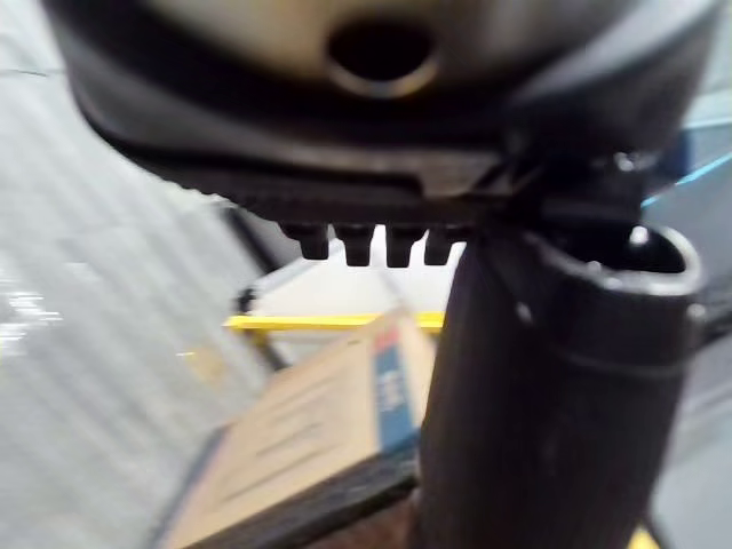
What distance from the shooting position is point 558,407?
0.049 meters

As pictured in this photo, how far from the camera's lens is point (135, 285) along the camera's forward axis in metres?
0.976

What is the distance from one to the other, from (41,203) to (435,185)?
3.937 ft

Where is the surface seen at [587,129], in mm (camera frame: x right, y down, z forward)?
(27, -21, 45)

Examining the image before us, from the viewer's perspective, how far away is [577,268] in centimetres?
4.4

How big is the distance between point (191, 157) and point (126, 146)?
0.034ft

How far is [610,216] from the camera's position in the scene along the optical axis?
50 mm

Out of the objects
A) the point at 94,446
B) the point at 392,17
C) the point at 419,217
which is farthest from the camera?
the point at 94,446

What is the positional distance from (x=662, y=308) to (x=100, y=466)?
0.945 metres

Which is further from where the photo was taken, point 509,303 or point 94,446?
point 94,446

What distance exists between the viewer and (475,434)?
6.1 cm

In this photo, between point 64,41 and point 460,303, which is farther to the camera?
point 460,303

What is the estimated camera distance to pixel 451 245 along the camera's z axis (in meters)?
0.093

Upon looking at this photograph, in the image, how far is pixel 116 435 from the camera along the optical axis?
29.11 inches

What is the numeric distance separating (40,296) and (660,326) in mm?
1058

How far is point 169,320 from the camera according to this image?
101.9cm

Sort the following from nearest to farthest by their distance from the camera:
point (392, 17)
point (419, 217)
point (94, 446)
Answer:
1. point (392, 17)
2. point (419, 217)
3. point (94, 446)

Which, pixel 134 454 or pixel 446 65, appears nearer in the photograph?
pixel 446 65

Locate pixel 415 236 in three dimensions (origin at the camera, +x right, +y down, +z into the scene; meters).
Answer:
(0.009, -0.015, 0.089)

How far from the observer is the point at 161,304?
1025 mm

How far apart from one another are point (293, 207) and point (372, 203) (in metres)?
0.015

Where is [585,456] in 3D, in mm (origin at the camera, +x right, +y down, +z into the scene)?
(29, 24, 49)
